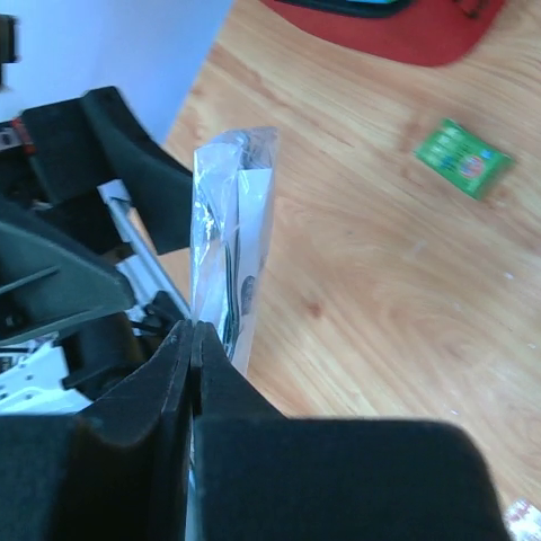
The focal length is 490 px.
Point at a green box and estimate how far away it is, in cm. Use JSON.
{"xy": [463, 158], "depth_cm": 34.0}
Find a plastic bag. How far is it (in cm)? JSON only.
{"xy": [234, 162], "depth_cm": 14.0}
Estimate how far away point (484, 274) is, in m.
0.339
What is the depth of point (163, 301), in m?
0.608
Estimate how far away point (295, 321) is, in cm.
45.7
